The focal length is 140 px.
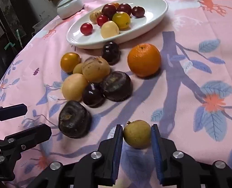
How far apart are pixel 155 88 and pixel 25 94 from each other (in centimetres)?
30.0

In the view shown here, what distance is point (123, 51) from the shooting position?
0.239 m

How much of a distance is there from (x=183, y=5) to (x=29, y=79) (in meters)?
0.459

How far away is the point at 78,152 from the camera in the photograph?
0.154m

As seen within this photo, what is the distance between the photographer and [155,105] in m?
0.158

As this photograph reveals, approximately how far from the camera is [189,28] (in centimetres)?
21.9

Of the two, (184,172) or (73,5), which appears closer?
(184,172)

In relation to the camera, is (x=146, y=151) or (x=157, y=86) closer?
(x=146, y=151)

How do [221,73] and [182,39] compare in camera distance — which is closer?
[221,73]

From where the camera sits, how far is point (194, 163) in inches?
2.44

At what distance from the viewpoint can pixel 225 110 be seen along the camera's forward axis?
114 millimetres

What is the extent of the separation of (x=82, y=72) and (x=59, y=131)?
0.298ft

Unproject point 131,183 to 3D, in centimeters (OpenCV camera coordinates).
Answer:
(1.2, 8.4, 11.2)

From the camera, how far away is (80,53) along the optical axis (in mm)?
287

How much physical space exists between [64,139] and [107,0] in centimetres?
58.9

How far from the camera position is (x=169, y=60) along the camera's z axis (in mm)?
192

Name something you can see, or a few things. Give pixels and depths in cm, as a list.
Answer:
- tan striped melon-like fruit [95, 69]: 19.2 cm
- large dark purple fruit [74, 119]: 16.2 cm
- small yellow-green fruit [137, 134]: 11.9 cm
- glossy white oval plate [153, 13]: 28.7 cm
- flattened dark purple fruit [116, 86]: 17.2 cm
- glossy near-black plum [93, 95]: 17.7 cm

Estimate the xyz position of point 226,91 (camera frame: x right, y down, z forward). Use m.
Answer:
(0.128, -0.003, 0.126)
